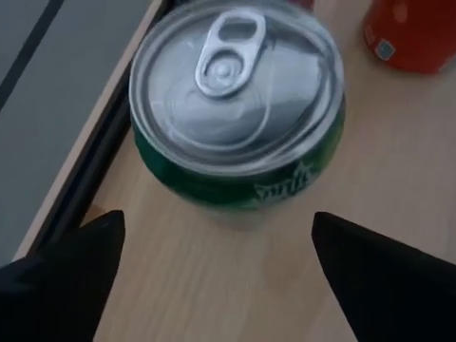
### fingers to the green can at (235, 104) how far
(Unit: inches)
2.0 inches.

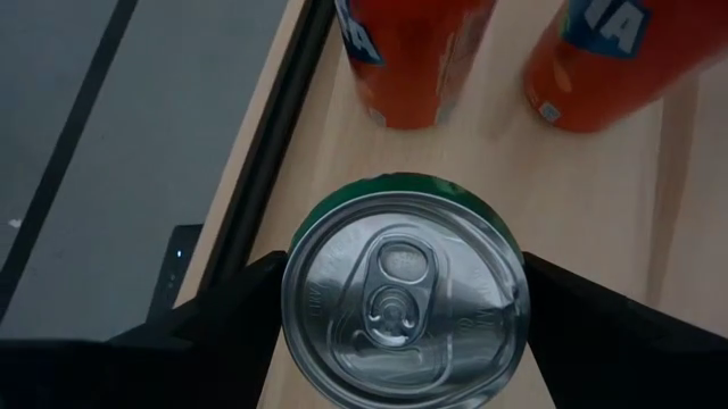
### fingers to the lid at (404, 301) how far
(Unit: inches)
1.0 inches.

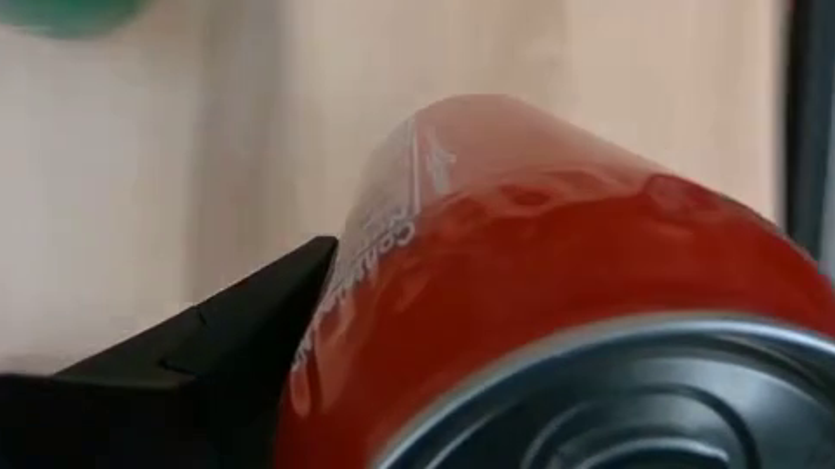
### fingers to the red can at (558, 261) how far
(Unit: inches)
2.2 inches.

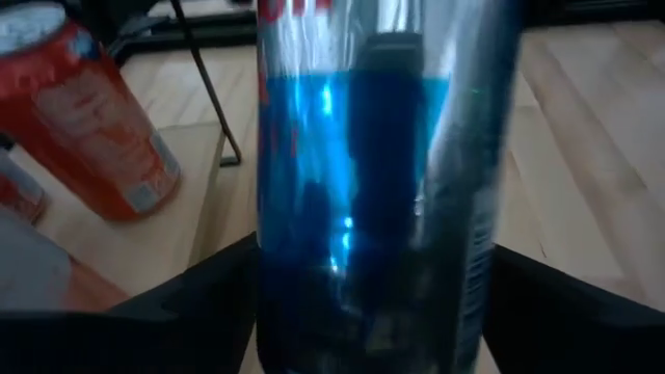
### fingers to the red can at (88, 125) how far
(Unit: inches)
6.4 inches.

